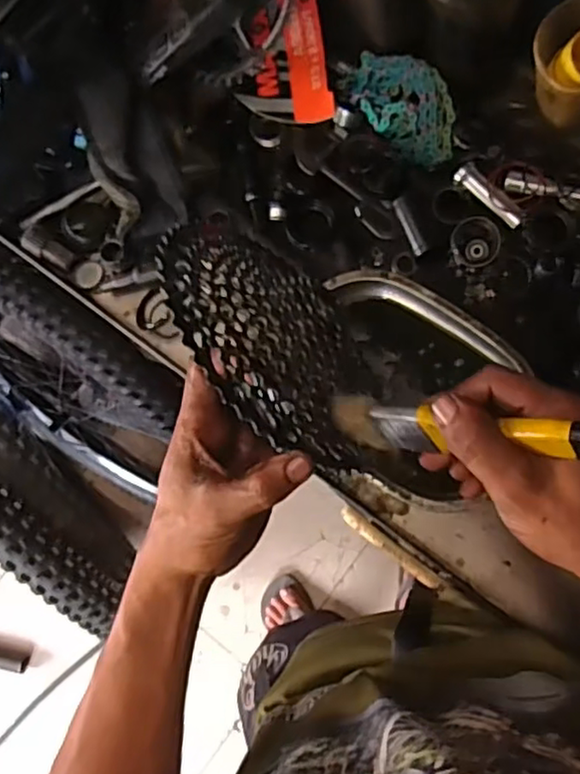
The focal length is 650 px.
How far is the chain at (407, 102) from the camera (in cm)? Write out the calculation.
Edges: (359, 56), (453, 143)
Physical span: about 11.2 cm
Span in the image = sqrt((453 - 359)^2 + (143 - 56)^2) = 128 px
Depth = focal length * physical span / span in the image = 650 * 11.2 / 128 = 56.9 cm
